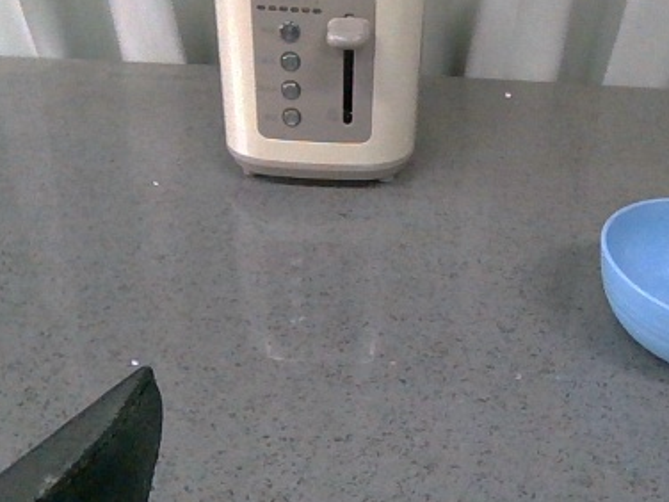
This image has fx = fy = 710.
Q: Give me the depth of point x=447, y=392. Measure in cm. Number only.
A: 36.6
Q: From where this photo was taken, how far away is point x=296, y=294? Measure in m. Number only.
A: 0.438
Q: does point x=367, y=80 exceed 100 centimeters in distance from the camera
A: No.
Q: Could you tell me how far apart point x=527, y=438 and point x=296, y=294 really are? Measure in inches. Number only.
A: 6.5
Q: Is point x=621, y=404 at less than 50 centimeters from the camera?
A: Yes.
